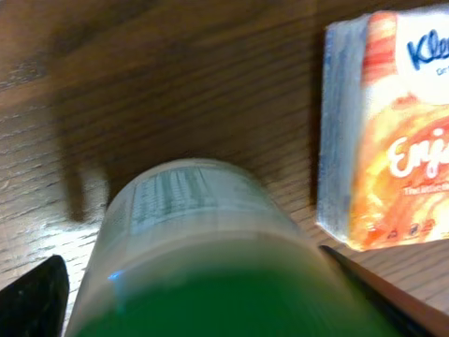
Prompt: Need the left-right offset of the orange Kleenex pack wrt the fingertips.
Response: Right: 6.7cm

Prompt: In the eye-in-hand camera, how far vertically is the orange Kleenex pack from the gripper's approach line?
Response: Up: 2.5cm

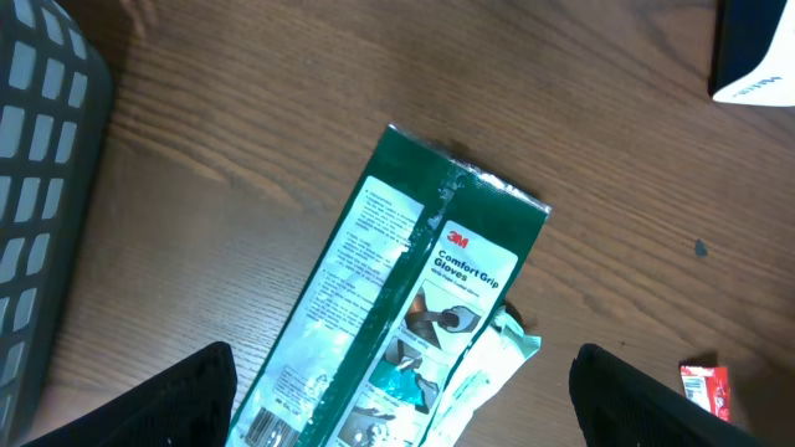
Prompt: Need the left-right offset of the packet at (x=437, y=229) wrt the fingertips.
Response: Right: 2.8cm

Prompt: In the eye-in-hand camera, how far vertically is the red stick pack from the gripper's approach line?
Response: Down: 20.0cm

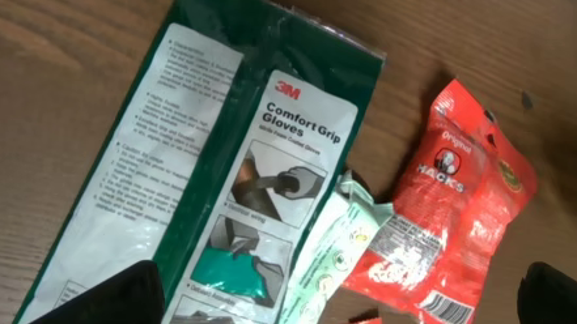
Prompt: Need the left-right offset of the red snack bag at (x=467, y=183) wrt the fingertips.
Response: Right: 8.9cm

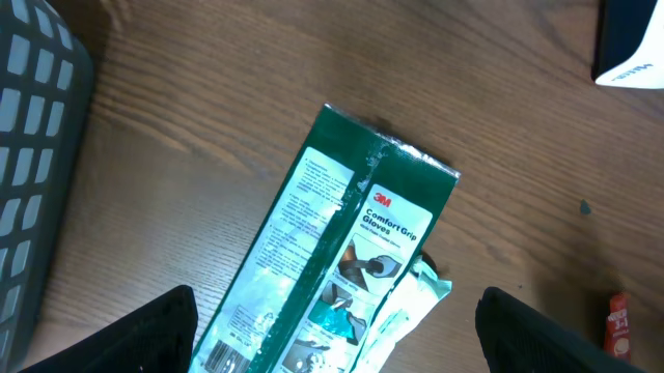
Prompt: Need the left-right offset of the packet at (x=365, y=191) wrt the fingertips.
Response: Right: 2.8cm

